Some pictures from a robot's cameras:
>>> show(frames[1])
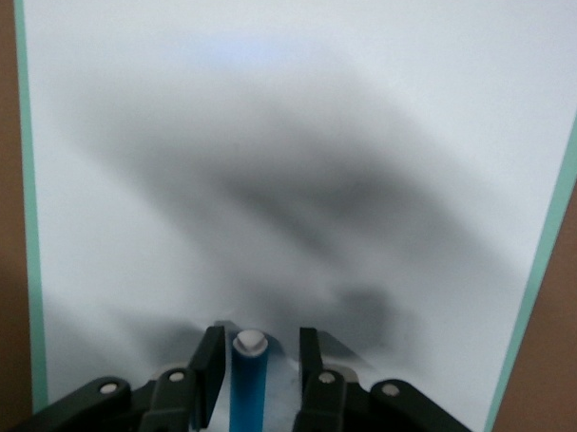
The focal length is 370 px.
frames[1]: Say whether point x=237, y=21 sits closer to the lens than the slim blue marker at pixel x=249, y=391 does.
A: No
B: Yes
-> B
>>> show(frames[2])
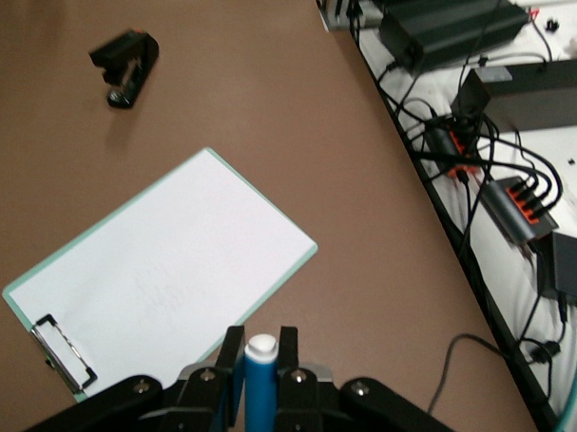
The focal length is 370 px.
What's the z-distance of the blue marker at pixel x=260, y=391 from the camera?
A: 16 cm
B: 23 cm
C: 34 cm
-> A
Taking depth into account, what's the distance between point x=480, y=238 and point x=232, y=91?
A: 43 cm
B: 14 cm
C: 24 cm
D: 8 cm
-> A
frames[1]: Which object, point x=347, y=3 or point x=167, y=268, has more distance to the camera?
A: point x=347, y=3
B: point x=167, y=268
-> B
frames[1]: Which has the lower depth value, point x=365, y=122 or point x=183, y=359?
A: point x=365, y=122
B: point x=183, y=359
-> A
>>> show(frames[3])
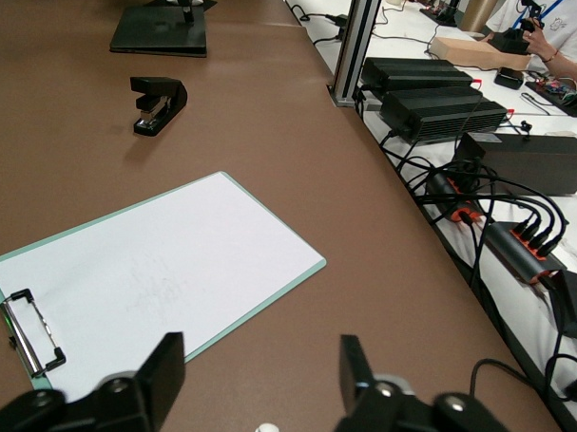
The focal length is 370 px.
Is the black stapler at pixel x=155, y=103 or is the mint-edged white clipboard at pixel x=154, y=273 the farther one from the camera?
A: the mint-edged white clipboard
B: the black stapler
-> B
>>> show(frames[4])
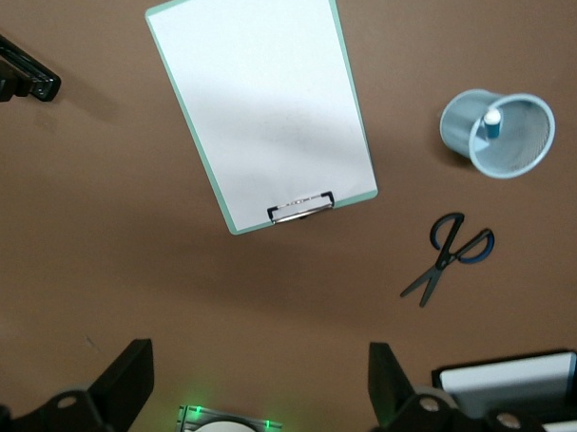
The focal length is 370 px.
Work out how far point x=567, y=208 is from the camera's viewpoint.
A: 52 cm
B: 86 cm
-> A
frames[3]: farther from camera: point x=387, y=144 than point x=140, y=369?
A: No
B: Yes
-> B
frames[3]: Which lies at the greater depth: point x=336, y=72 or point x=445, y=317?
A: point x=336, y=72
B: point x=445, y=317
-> A
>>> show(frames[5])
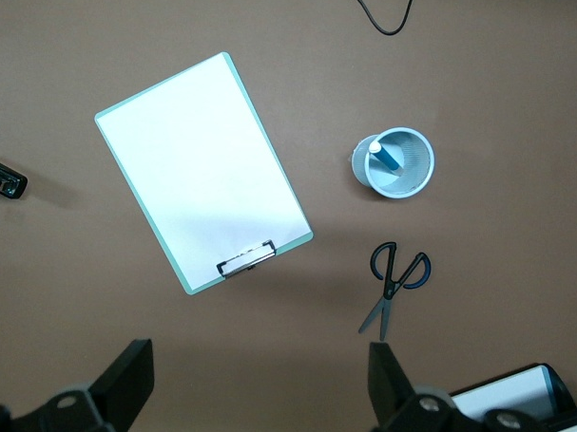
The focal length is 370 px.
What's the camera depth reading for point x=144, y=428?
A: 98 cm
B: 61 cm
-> B
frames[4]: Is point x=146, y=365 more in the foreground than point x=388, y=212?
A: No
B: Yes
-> B
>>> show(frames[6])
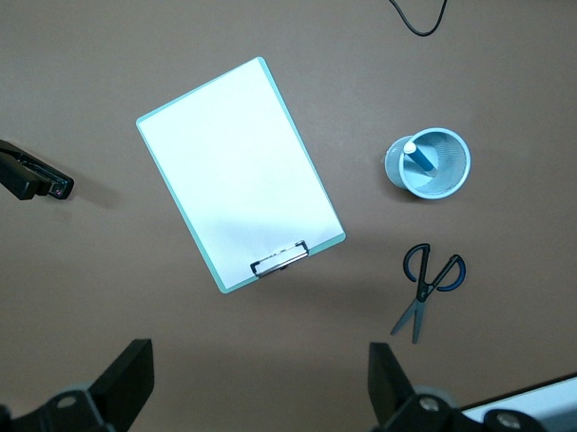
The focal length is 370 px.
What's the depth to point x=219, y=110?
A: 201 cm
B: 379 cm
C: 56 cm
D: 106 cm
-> C
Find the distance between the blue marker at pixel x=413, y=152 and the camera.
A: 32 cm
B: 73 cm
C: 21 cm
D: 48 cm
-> D
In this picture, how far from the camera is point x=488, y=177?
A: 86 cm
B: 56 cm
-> B
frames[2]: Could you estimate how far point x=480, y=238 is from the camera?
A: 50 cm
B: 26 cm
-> A
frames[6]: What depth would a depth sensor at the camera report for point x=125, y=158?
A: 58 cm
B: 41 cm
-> A
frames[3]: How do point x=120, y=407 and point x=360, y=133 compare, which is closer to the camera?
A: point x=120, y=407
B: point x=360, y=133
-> A
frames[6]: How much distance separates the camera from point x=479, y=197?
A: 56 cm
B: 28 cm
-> A
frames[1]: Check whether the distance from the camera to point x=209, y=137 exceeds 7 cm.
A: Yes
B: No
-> A
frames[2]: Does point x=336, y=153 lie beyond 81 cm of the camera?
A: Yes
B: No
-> B
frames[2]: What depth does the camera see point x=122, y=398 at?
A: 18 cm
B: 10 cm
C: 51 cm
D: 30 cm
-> B
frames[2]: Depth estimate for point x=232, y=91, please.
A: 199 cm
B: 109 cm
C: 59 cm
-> C
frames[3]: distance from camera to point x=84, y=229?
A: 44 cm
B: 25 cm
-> A
